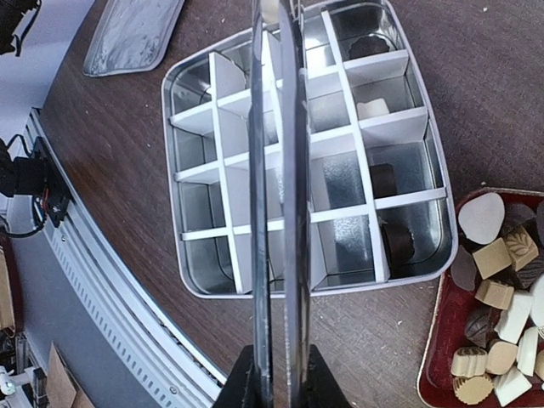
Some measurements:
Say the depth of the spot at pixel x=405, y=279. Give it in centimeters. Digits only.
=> 14.2
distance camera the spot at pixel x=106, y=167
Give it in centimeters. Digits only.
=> 31.9
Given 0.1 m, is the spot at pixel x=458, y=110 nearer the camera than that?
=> no
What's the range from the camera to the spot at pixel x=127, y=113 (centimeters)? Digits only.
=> 30.7
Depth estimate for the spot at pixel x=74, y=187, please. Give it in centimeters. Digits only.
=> 35.3
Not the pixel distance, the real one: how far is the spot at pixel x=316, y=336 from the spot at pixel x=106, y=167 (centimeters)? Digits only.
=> 30.7
